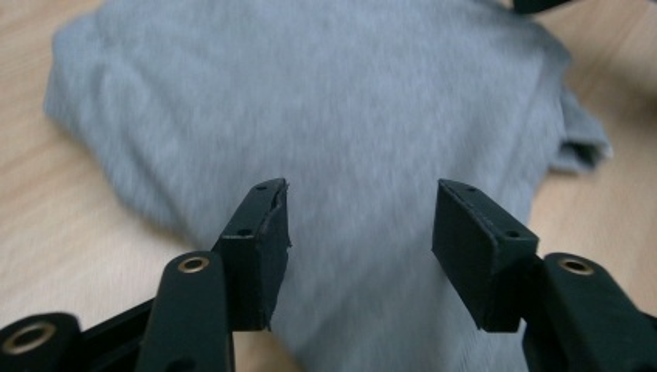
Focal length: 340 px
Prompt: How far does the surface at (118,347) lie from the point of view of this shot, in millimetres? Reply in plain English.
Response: Along the camera's viewing axis, the surface at (118,347) is 61 millimeters out.

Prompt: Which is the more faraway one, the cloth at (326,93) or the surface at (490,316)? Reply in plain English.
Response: Checking the cloth at (326,93) against the surface at (490,316), the farther from the camera turns out to be the cloth at (326,93).

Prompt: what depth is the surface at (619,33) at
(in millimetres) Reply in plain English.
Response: From where the picture was taken, the surface at (619,33) is about 275 millimeters away.

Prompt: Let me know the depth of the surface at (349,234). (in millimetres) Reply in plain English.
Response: From the viewpoint of this photo, the surface at (349,234) is 121 millimeters away.

